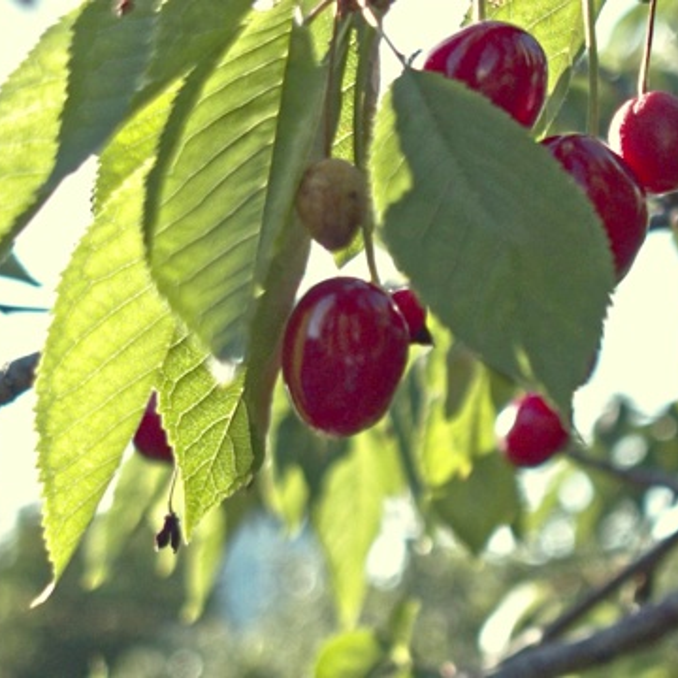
width (the dark red cherry near <343, 355>) = 1.8 centimeters
